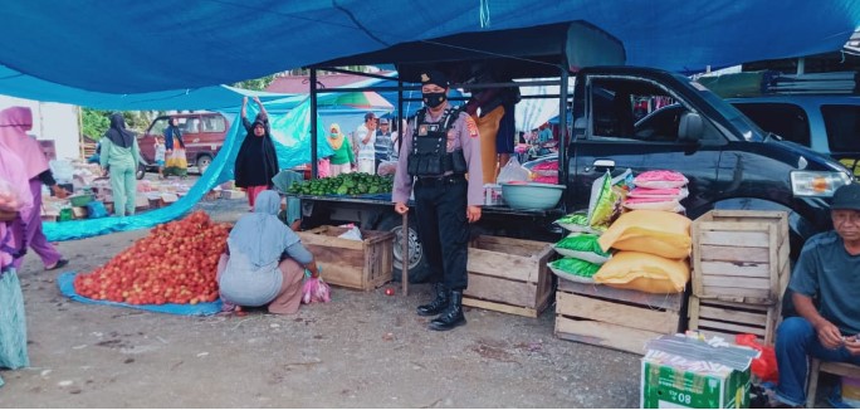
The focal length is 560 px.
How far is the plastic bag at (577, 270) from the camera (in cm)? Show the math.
Edges: (548, 263), (594, 275)
Physical span ≈ 36.8 cm
Span in pixels = sqrt((594 - 548)^2 + (275 - 263)^2) = 48 px
Distance from the camera = focal length * physical span / span in pixels = 560 * 36.8 / 48 = 429.3 cm
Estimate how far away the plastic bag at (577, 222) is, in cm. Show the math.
Edges: (554, 221), (600, 231)
Physical span ≈ 38.5 cm
Span in pixels = sqrt((600 - 554)^2 + (231 - 221)^2) = 47 px
Distance from the camera = focal length * physical span / span in pixels = 560 * 38.5 / 47 = 458.7 cm
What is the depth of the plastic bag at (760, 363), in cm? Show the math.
Edges: (747, 333), (774, 383)
Physical span ≈ 35.1 cm
Span in pixels = sqrt((774 - 747)^2 + (383 - 333)^2) = 57 px
Distance from the camera = focal length * physical span / span in pixels = 560 * 35.1 / 57 = 344.8 cm
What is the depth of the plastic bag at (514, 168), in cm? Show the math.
Edges: (496, 178), (531, 178)
Physical span ≈ 34.5 cm
Span in pixels = 531 - 496 = 35 px
Distance from the camera = focal length * physical span / span in pixels = 560 * 34.5 / 35 = 552.0 cm
